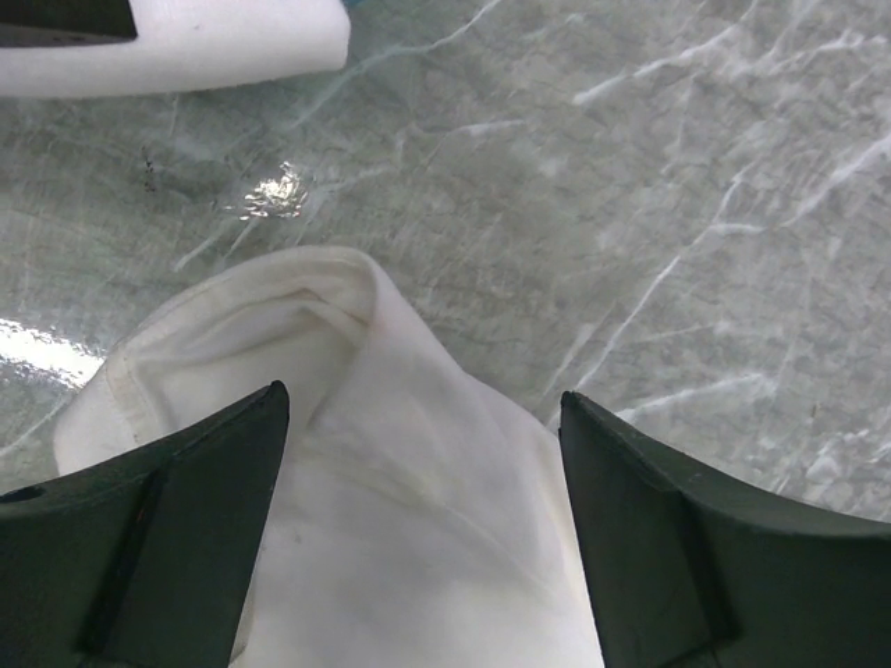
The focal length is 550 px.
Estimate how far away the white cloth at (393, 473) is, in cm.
18.7
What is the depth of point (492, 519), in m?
0.195
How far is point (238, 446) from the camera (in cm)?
11.4
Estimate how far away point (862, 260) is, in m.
0.266
